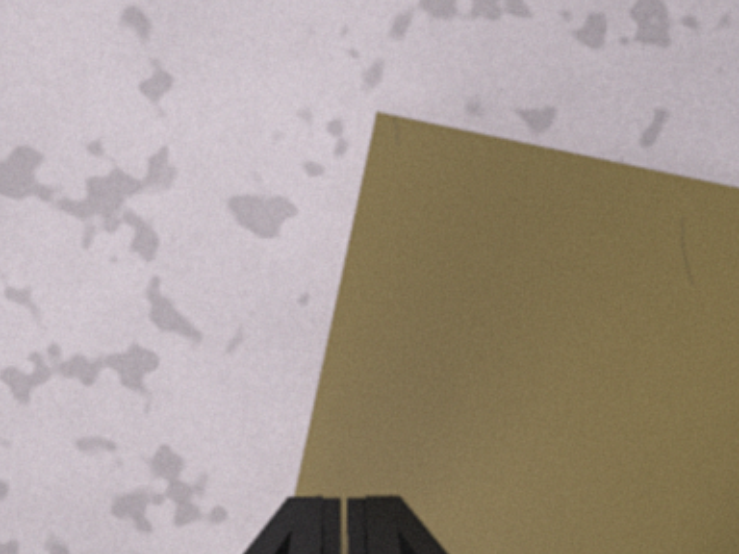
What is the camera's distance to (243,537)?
11.8 centimetres

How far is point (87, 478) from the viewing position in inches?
4.66

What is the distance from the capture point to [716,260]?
0.119m

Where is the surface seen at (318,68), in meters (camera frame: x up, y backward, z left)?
(0.028, -0.120, 0.007)

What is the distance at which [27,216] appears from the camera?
11.9 centimetres

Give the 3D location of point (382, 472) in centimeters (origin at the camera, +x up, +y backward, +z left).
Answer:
(-2.6, -11.8, -0.2)

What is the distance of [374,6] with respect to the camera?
120mm

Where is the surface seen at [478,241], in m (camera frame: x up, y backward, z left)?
(0.005, -0.119, -0.014)

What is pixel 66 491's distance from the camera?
11.8 cm

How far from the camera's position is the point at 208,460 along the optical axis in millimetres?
119

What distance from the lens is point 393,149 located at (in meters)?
0.119

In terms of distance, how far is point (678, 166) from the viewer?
12.0 centimetres
